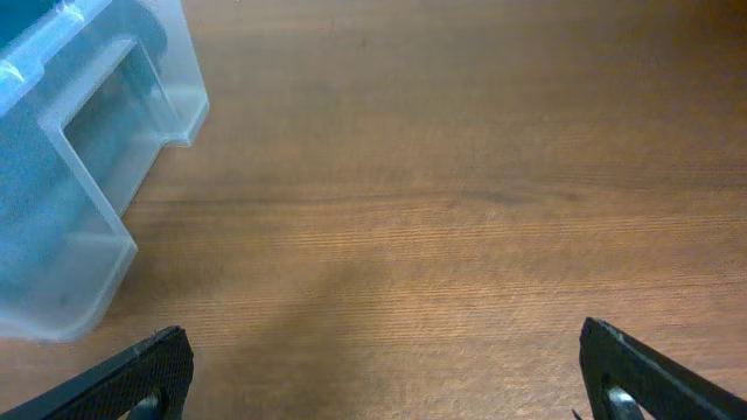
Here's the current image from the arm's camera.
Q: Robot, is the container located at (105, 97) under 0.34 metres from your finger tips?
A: yep
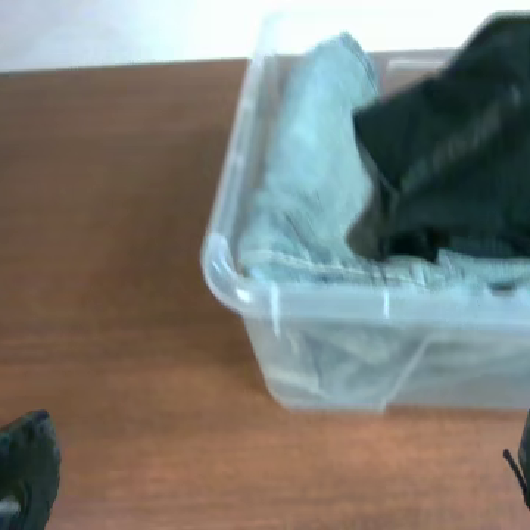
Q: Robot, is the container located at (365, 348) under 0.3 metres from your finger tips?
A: yep
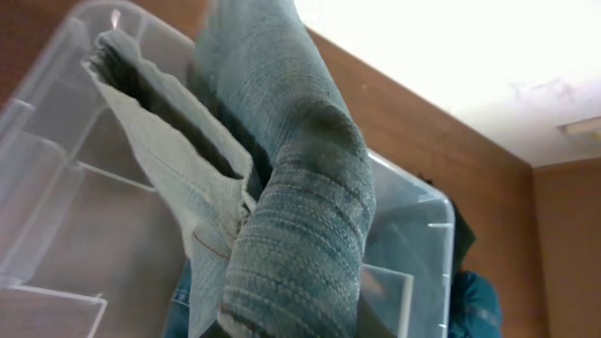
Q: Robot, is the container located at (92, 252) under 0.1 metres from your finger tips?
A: nope
